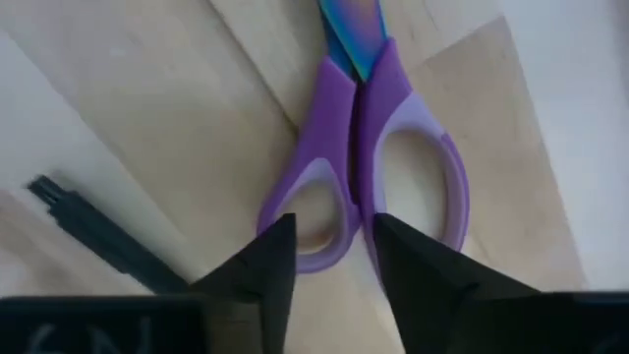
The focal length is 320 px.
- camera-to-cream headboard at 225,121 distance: cream headboard not visible
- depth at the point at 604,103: 124 millimetres
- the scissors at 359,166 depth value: 103 millimetres
